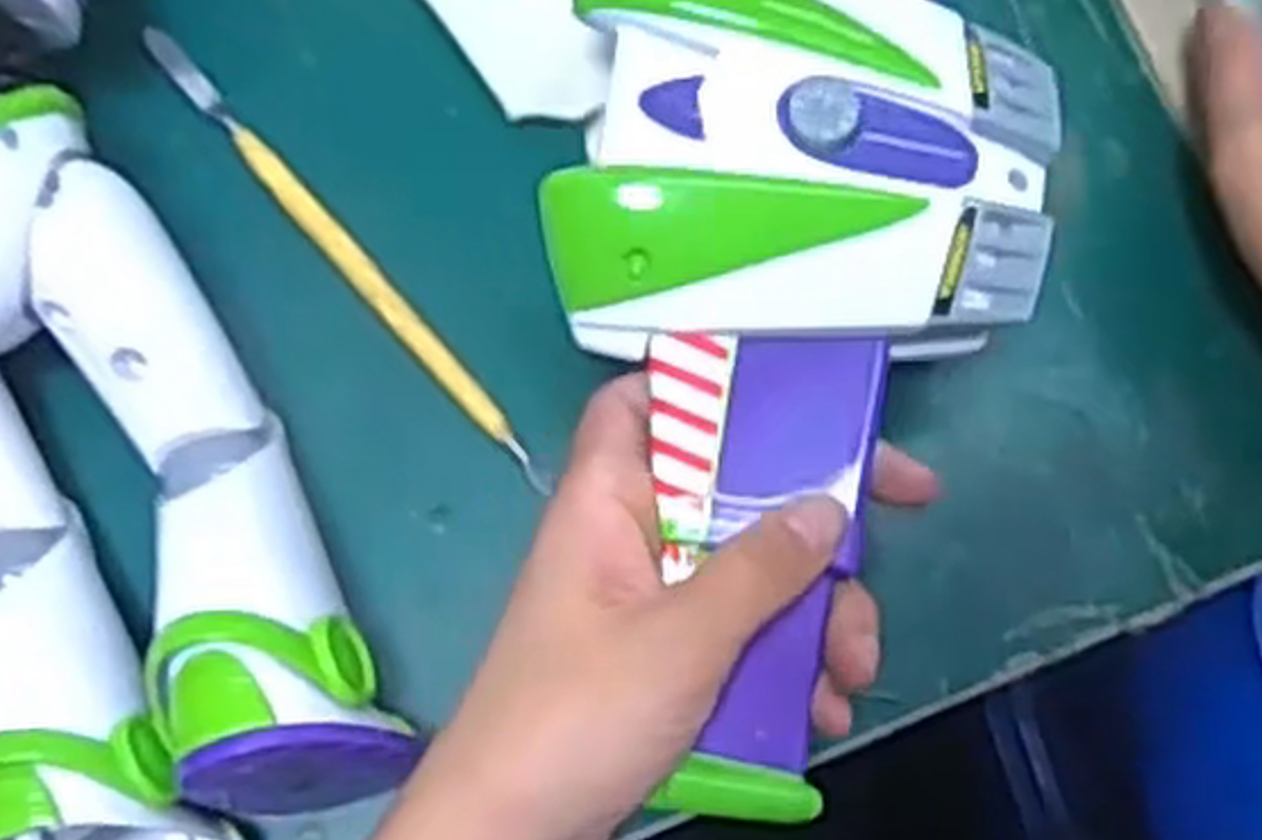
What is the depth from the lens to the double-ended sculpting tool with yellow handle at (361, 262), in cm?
39.0
